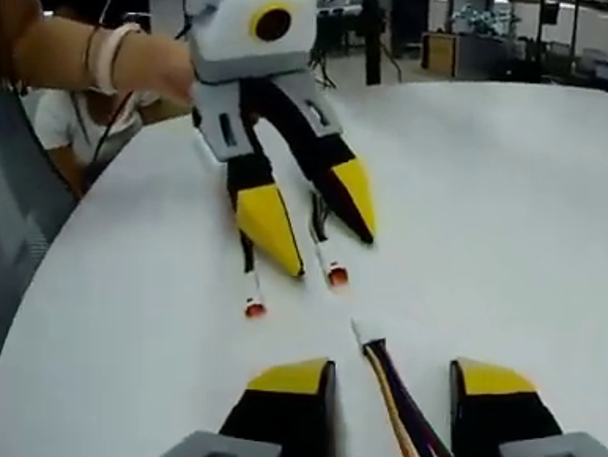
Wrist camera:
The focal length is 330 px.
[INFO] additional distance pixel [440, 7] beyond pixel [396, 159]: 436.0 centimeters
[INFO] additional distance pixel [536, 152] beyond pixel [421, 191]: 4.2 centimeters
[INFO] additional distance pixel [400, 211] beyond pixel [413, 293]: 6.3 centimeters
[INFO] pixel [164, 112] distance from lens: 78.3 centimeters
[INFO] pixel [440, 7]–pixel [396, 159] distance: 626.8 centimeters
